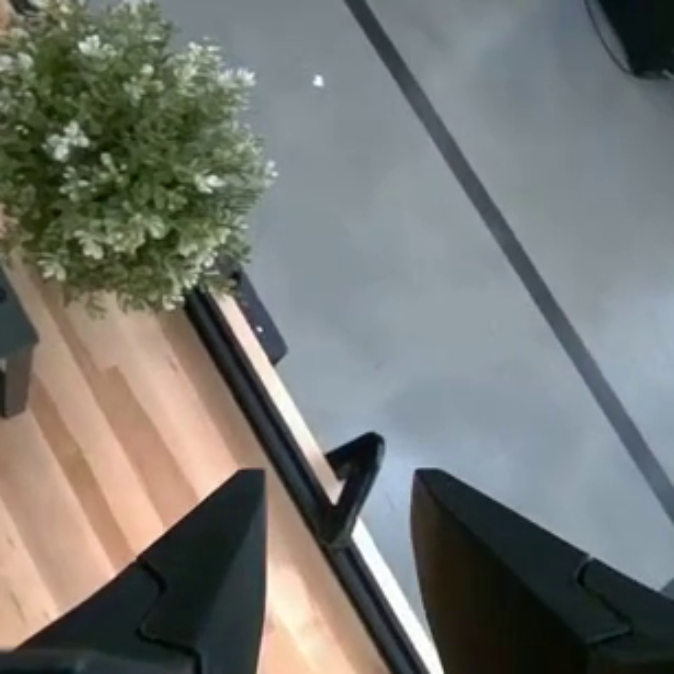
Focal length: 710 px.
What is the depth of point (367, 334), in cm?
167.8
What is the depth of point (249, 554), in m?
0.080
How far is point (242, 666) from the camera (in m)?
0.080
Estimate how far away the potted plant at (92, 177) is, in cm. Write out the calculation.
True size ≈ 15.0 cm
Endpoints: (31, 263), (189, 44)
Size in the image = √((189 − 31)² + (263 − 44)²) = 270 px
Depth = focal length × true size ÷ size in the image = 710 × 15.0 ÷ 270 = 39.4 cm
